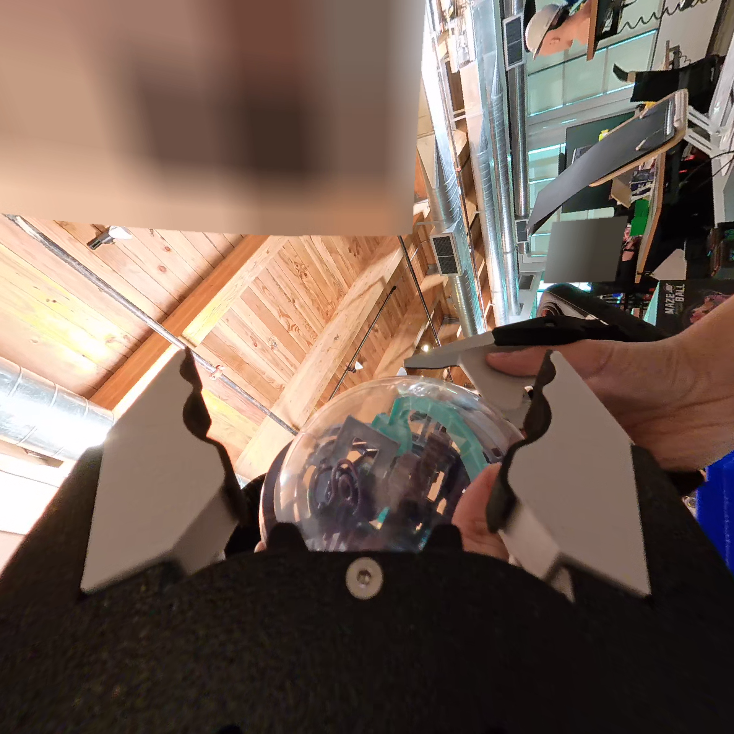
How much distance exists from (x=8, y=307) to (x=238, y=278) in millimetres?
1185

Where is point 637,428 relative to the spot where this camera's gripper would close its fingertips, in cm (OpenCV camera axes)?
(16.3, 5.2, 3.3)

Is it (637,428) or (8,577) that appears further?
(637,428)

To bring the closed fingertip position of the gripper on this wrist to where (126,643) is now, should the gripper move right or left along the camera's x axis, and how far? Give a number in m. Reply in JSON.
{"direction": "left", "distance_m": 0.035}

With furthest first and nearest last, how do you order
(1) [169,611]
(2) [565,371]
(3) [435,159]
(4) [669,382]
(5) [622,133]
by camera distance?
(3) [435,159]
(5) [622,133]
(4) [669,382]
(2) [565,371]
(1) [169,611]

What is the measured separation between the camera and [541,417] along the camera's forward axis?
9.1 centimetres

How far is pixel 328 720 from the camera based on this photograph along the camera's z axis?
37 millimetres

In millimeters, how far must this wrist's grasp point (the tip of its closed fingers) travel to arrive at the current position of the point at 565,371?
84

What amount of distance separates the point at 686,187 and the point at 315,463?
4.110 m

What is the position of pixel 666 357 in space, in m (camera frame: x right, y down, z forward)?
(0.166, -0.005, 0.171)

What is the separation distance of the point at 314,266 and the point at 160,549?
3.442m

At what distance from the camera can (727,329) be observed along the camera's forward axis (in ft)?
0.524

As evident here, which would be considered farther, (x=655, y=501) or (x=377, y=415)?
(x=377, y=415)

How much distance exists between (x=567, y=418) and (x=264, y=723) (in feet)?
0.295

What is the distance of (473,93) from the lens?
15.321 ft

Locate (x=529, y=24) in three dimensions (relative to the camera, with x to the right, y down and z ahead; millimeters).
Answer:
(1079, -2272, 2043)

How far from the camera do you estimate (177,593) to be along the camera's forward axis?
0.050 metres

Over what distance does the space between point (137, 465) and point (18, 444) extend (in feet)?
5.745

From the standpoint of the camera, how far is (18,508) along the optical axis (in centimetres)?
135.7

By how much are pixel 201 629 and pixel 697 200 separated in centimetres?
415.4

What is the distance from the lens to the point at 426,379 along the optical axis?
196mm

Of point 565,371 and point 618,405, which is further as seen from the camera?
point 618,405

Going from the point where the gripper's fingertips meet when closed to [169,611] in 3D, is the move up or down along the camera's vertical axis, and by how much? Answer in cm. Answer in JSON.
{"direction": "down", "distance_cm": 5.1}

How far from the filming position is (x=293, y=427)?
2.840m

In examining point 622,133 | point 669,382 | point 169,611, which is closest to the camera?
point 169,611

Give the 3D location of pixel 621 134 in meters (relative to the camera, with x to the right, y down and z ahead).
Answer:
(0.877, -0.801, 1.061)

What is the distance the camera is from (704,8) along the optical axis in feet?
16.221
